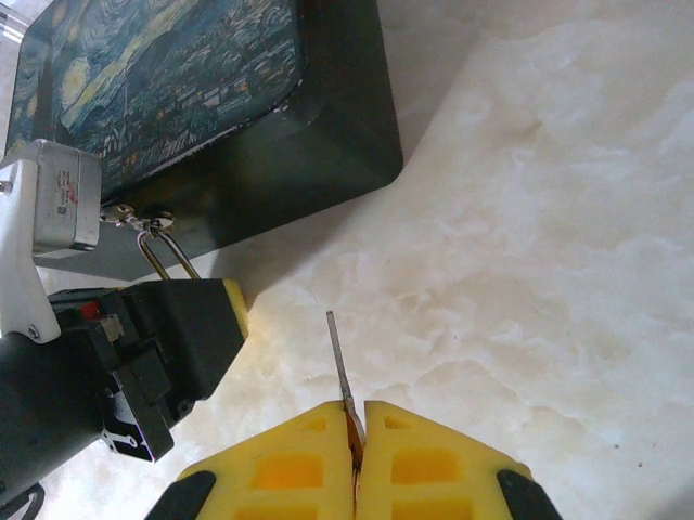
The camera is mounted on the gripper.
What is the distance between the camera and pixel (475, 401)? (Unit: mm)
173mm
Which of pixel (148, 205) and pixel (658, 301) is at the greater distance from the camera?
pixel (148, 205)
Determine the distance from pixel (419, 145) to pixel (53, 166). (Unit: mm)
159mm
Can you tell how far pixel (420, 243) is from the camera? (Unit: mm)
200mm
